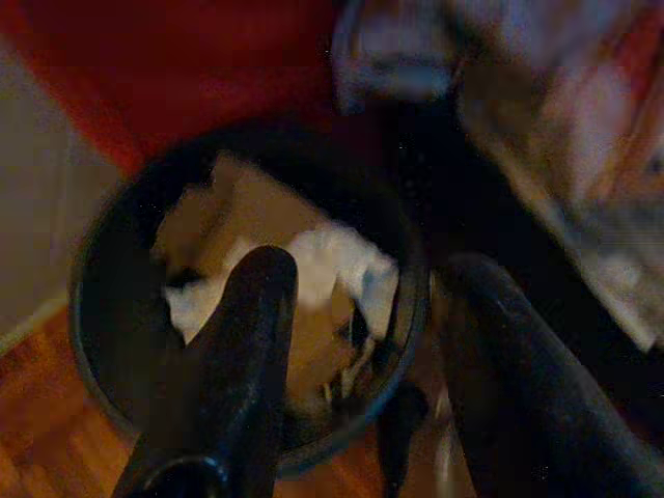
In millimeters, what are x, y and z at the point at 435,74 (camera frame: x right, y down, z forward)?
(84, -144, 341)

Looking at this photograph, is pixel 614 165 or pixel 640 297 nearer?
pixel 614 165

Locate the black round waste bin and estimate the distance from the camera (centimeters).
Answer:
(103, 341), 30.3 centimeters

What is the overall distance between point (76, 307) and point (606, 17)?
0.36 m

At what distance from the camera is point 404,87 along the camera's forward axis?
1.176ft

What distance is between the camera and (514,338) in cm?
6.7

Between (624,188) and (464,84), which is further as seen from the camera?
(464,84)

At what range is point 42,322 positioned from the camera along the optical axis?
0.56 meters

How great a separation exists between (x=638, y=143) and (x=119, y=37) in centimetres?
26.1

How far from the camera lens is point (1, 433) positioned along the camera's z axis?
0.53 meters

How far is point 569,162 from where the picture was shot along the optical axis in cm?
22.6

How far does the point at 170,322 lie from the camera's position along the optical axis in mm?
407

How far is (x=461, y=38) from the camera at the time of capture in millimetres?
298

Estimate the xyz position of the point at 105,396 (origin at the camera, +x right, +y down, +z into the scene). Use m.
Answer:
(-0.145, 0.094, 0.265)

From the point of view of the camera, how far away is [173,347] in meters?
0.40

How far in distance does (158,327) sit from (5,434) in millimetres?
330

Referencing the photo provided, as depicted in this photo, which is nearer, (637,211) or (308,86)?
(637,211)

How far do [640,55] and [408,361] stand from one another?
0.670ft
